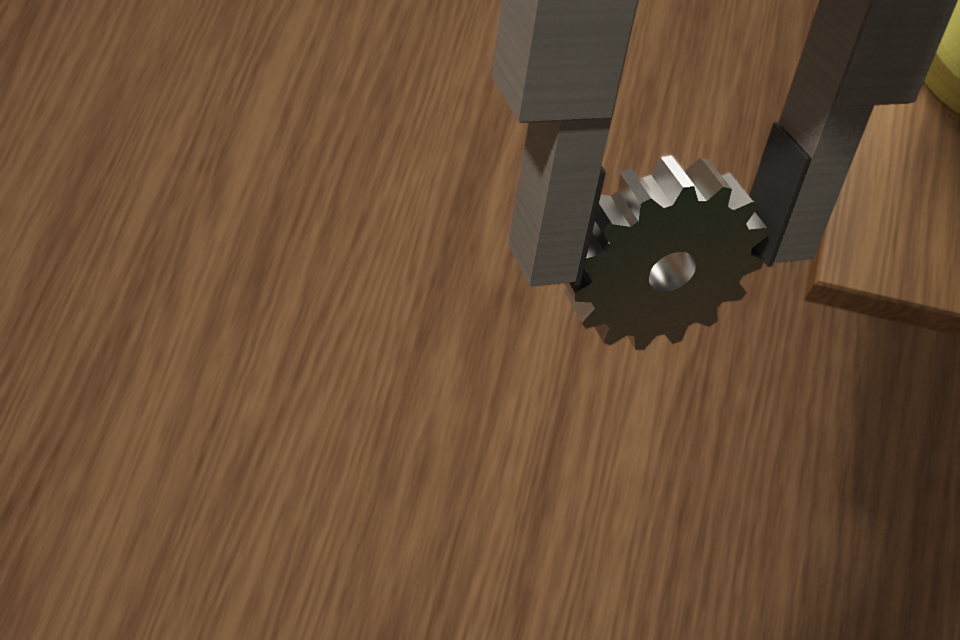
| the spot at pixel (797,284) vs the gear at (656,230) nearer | gear at (656,230) |
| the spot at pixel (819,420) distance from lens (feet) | 5 |
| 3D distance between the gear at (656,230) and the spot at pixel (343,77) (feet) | 5 |
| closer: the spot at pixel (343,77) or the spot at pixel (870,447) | spot at pixel (870,447) |
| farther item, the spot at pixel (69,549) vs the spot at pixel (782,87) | spot at pixel (782,87) |
